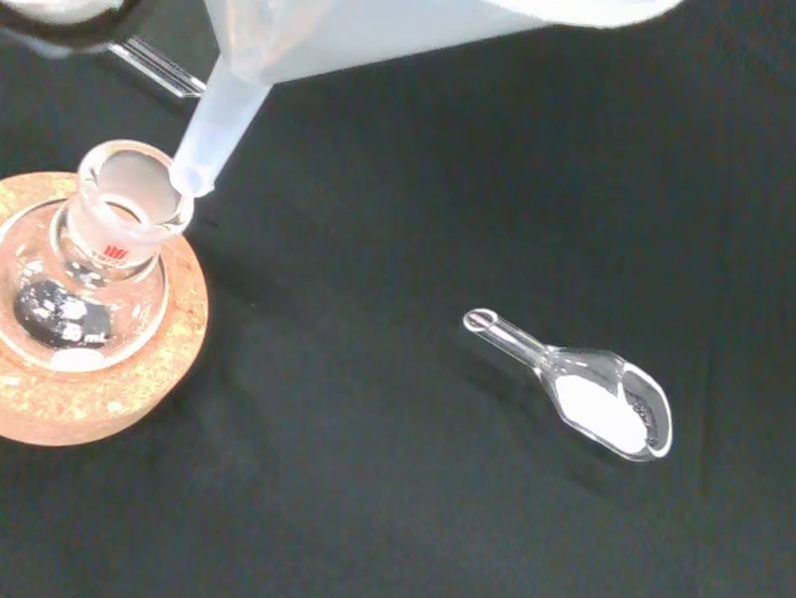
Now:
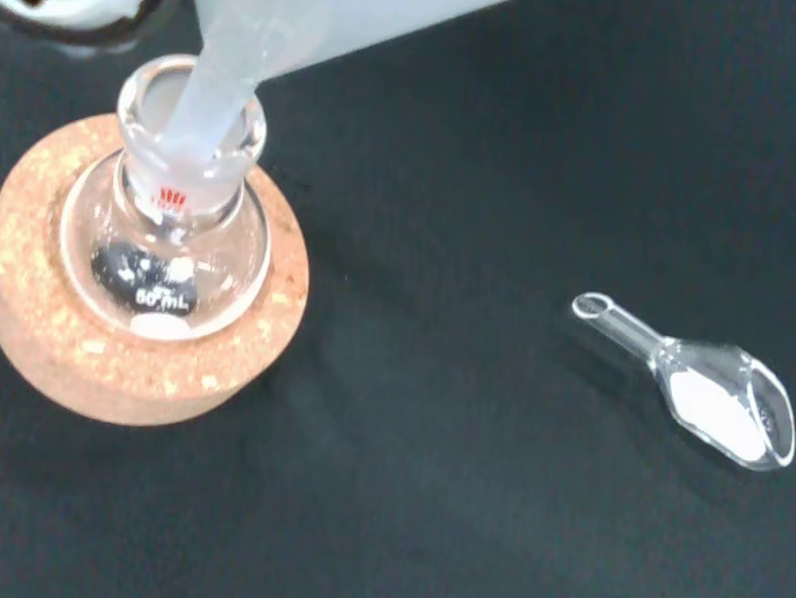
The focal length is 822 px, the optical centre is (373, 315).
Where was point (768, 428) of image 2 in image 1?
[647, 423]
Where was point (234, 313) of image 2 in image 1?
[138, 345]
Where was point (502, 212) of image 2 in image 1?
[400, 238]
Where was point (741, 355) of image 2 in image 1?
[615, 359]
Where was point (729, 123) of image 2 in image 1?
[620, 145]
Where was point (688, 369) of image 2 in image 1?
[570, 373]
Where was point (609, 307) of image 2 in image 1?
[494, 320]
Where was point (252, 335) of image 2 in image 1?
[155, 363]
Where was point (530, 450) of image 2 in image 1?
[424, 452]
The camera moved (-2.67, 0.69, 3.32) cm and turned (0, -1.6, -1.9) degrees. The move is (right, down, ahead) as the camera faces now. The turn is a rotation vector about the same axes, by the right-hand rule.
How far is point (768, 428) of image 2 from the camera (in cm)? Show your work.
Same point in image 1: (647, 423)
Lens distortion: small
With the camera's turn undone = (647, 423) rotated by (0, 1.6, 1.9) degrees = (669, 434)
Shift in x = 669 - 768 = -99 px
Pixels from centre = 669 - 373 = 296 px
Depth = (focal length × move right - pixels from centre × move ahead) / shift = (822 × (-2.67) - 296 × 3.32) / (-99) = (-2194.74 - 982.72) / (-99) = -3177.46 / (-99) = 32.1 cm
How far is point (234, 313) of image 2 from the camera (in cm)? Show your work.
Same point in image 1: (138, 345)
Lens distortion: small
With the camera's turn undone = (138, 345) rotated by (0, 1.6, 1.9) degrees = (162, 337)
Shift in x = 162 - 234 = -72 px
Pixels from centre = 162 - 373 = -211 px
Depth = (focal length × move right - pixels from centre × move ahead) / shift = (822 × (-2.67) - (-211) × 3.32) / (-72) = (-2194.74 - (-700.52)) / (-72) = -1494.22 / (-72) = 20.8 cm
